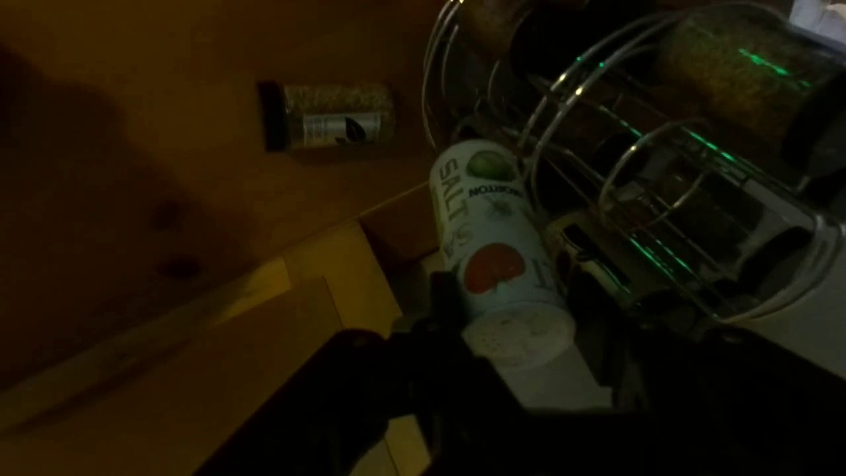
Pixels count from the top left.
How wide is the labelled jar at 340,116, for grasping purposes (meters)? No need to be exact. 0.04 meters
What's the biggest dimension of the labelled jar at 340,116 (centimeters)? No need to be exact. 9 centimeters
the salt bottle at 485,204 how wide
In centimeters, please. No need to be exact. 4 centimeters
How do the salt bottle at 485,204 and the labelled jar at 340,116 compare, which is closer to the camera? the salt bottle
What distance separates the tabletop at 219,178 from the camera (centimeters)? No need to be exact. 36 centimeters
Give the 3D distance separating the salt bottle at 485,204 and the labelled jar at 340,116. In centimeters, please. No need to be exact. 18 centimeters
